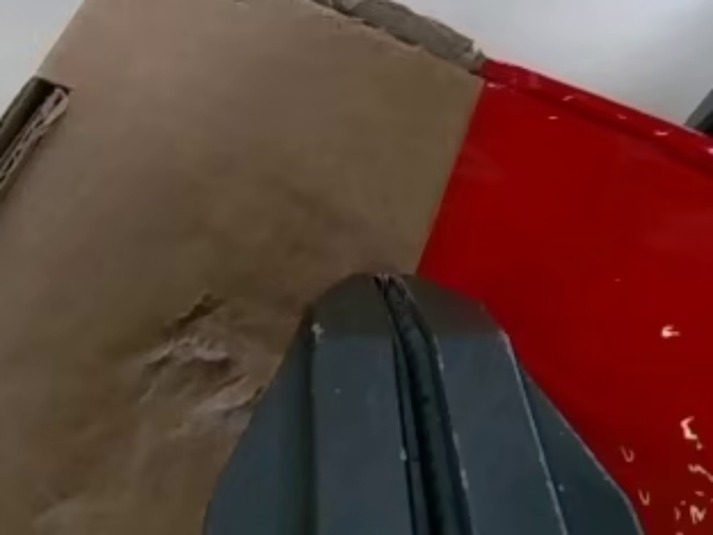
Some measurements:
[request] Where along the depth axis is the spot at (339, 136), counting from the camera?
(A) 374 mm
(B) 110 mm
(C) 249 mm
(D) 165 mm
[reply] B
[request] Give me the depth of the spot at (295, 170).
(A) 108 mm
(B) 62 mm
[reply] A
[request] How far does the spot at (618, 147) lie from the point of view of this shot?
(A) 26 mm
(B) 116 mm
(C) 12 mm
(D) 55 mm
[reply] B
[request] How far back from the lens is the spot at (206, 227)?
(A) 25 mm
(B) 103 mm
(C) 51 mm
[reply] B
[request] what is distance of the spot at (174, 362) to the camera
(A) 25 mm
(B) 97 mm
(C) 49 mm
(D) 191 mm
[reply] B
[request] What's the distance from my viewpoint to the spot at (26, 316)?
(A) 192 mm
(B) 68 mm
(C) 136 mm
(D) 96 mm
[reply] D
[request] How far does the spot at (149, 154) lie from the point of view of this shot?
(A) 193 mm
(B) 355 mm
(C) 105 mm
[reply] C
